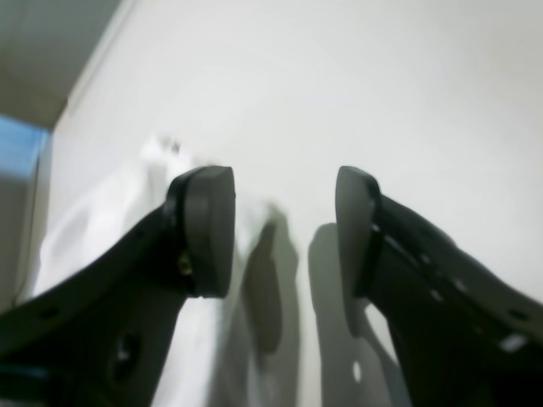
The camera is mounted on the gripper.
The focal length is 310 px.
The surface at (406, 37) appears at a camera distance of 5.5 inches.
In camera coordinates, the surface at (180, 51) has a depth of 13.1 inches.
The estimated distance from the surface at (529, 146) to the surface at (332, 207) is 3.1 inches.
